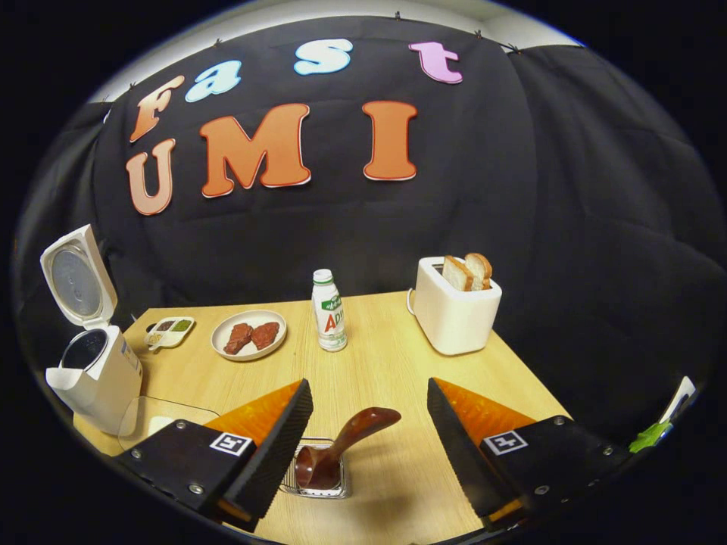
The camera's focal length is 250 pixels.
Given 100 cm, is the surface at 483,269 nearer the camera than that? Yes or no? Yes.
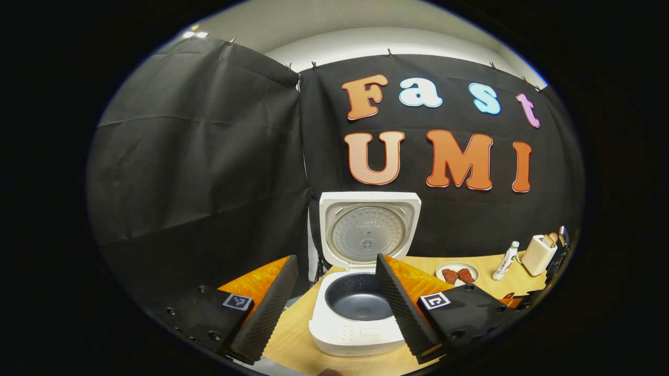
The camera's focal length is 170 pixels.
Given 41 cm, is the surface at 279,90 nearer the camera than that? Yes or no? No.
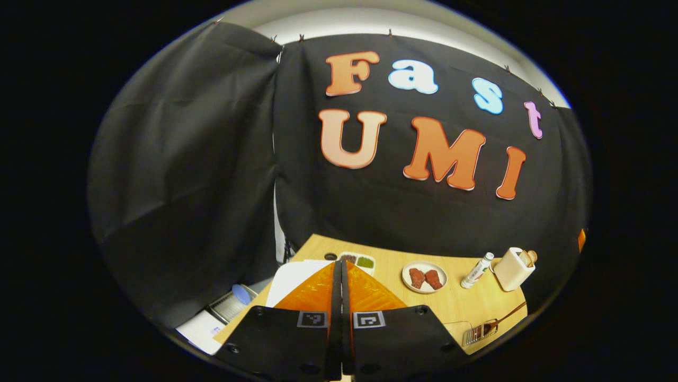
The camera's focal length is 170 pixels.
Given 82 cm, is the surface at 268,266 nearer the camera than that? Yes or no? No.
